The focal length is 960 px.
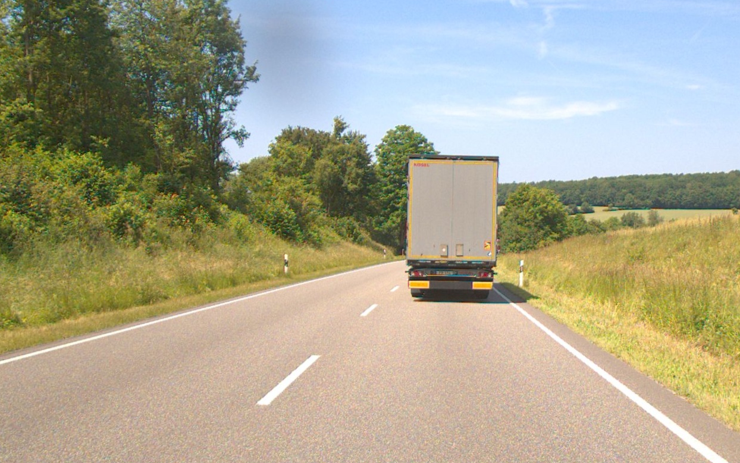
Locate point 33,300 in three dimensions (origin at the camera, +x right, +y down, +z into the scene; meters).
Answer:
(-6.89, 1.36, 20.48)

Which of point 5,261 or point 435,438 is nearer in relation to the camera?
point 435,438

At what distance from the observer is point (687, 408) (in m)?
9.07

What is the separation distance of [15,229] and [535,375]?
62.8 ft

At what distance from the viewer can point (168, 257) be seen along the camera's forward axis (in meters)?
37.1

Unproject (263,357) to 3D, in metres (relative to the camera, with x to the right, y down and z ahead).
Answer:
(-1.44, 1.64, 13.29)

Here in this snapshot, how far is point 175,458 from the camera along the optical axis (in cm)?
700

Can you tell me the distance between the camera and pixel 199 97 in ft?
224

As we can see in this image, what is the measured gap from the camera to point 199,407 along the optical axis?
916 centimetres

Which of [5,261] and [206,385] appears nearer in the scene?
[206,385]

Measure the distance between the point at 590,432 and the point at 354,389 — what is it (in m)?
3.18

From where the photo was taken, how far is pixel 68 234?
102 ft

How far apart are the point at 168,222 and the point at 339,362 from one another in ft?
99.8

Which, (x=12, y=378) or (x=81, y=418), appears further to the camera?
(x=12, y=378)

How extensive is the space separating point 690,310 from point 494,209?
9.45 meters

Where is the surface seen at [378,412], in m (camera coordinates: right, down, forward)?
(0.08, 1.59, 8.84)

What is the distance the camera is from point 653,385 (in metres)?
10.6

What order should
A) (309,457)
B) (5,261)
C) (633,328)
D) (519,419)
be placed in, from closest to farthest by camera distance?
(309,457) → (519,419) → (633,328) → (5,261)

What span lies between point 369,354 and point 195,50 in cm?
5222

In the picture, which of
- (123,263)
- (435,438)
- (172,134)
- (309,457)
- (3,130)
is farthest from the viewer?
(172,134)

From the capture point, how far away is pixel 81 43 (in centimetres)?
5187

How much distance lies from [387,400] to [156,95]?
59165 mm

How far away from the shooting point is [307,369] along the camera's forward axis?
11950 mm
